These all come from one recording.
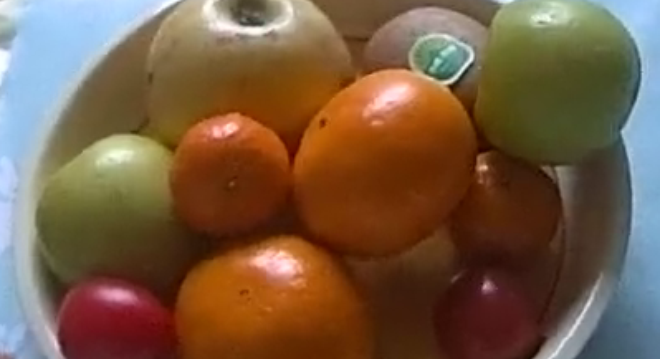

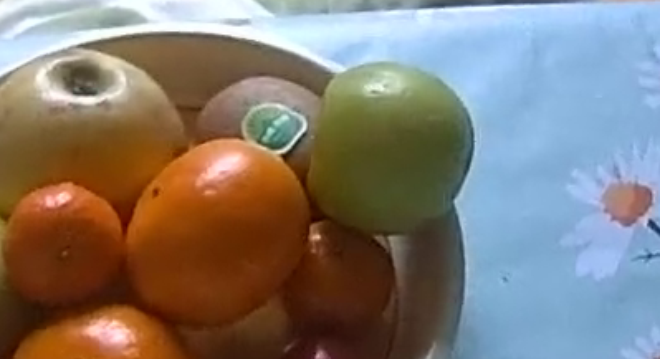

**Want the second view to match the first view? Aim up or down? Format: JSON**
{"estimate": "down"}

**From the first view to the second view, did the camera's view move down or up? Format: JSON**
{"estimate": "up"}

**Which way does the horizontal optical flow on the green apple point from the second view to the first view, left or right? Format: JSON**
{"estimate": "right"}

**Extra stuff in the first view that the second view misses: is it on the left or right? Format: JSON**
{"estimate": "left"}

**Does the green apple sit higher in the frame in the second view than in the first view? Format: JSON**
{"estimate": "no"}

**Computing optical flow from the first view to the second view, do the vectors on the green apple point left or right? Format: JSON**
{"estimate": "left"}

